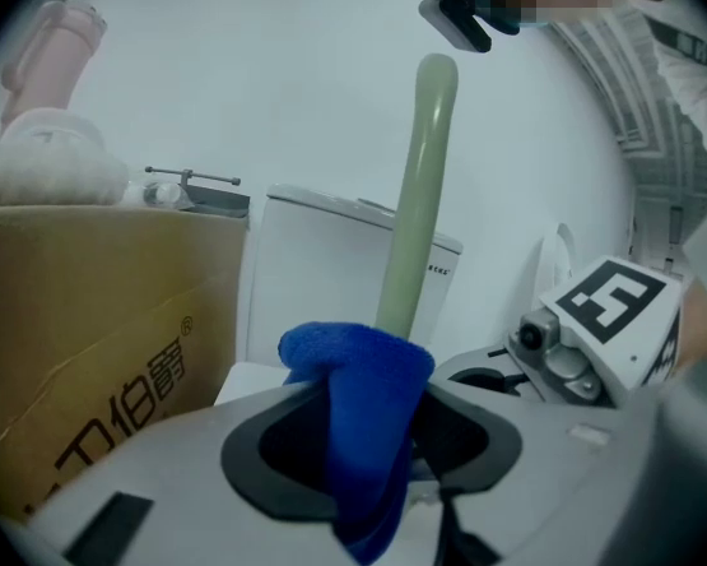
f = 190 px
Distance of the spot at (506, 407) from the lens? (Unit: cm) 5.6 centimeters
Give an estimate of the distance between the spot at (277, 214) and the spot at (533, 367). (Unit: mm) 339 millimeters
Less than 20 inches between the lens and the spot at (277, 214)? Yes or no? yes
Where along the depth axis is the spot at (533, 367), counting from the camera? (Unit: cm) 9.0 centimeters
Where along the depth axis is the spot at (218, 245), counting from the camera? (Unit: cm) 33.4 centimeters
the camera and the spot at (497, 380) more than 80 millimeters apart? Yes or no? yes
